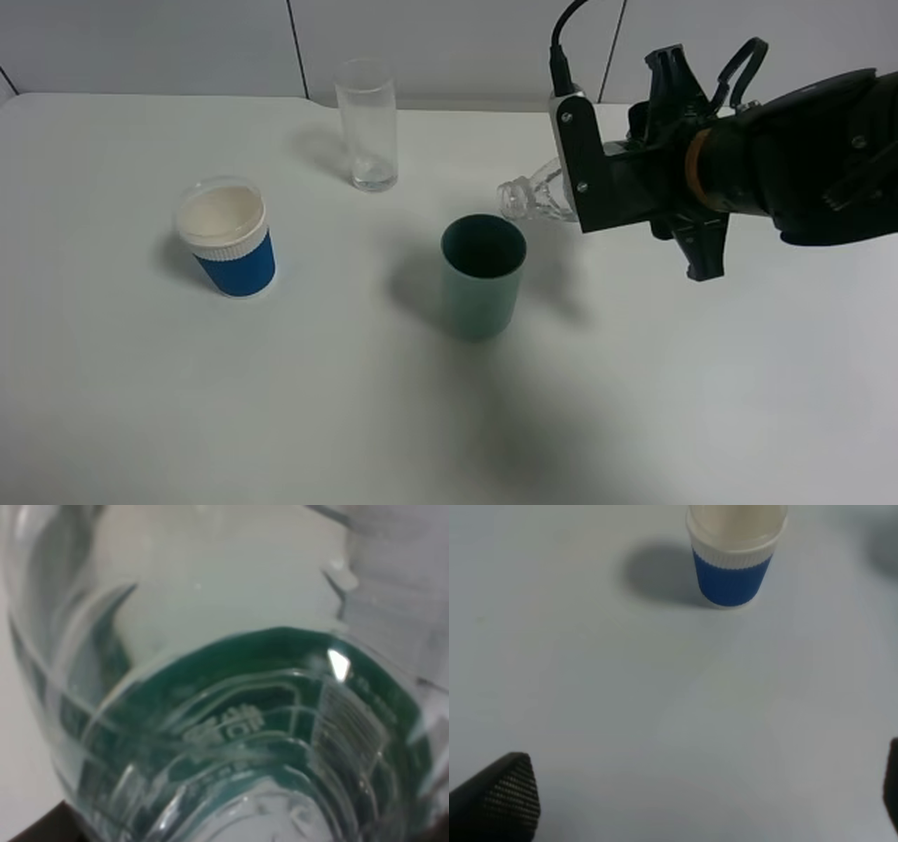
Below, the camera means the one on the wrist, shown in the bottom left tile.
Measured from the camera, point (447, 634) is 29.8cm away.
